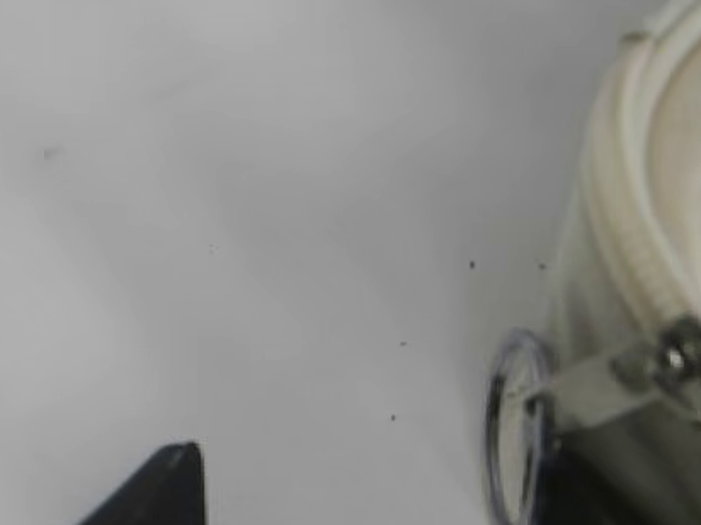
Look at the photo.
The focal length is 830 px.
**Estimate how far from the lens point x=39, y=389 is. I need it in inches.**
9.7 inches

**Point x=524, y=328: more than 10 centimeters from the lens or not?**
yes

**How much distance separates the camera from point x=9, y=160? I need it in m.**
0.289 meters

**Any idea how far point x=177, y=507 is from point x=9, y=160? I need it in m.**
0.221 meters

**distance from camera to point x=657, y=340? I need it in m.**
0.093 meters

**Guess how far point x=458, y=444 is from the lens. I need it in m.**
0.231 meters

